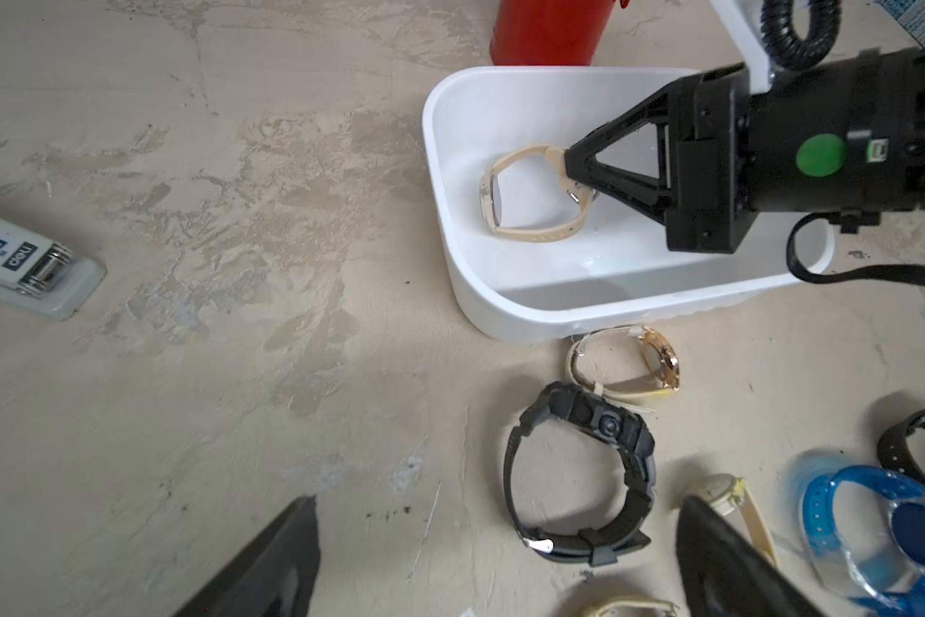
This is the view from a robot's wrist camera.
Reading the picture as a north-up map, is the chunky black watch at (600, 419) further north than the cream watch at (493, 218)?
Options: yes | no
no

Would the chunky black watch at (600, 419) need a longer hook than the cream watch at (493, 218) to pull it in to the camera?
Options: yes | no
no

